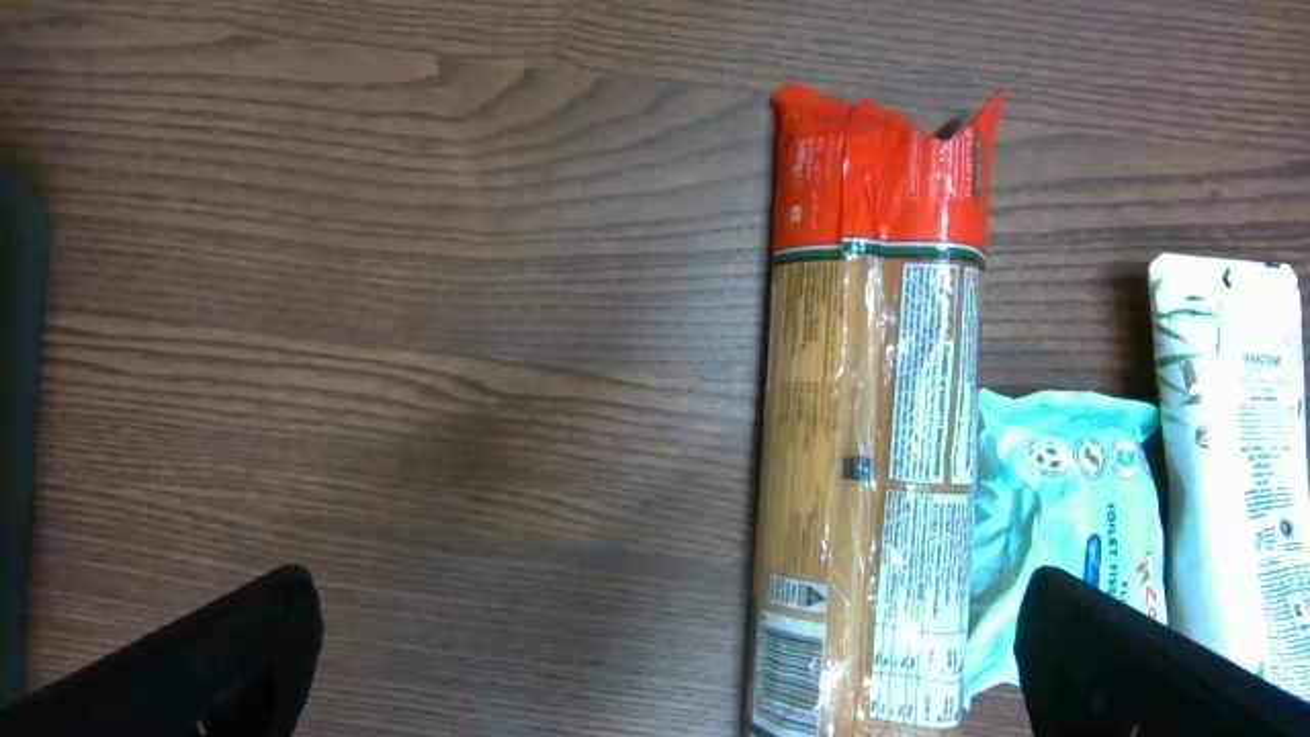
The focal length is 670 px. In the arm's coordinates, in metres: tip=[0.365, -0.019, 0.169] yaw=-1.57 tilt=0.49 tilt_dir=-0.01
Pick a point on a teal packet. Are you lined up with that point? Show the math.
Teal packet: pixel (1067, 502)
Spot straight below the gripper: (652, 465)
Offset right in the picture ≈ 0.153 m
Offset up in the picture ≈ -0.008 m
Picture right, in the arm's axes = (cos(yaw), sin(yaw)) = (cos(-1.57), sin(-1.57)) = (0.001, -1.000)
Picture up, in the arm's axes = (-sin(yaw), cos(yaw)) = (1.000, 0.001)
Move = offset right · picture right + offset up · picture up = 0.153 · (0.001, -1.000) + (-0.008) · (1.000, 0.001) = (-0.008, -0.153) m
New position = tip + move = (0.365, -0.019) + (-0.008, -0.153) = (0.357, -0.172) m
Length of the move = √((-0.008)² + (-0.153)²) = 0.153 m
Lined up (within 0.02 m)? 0.153 ≥ 0.02, so no
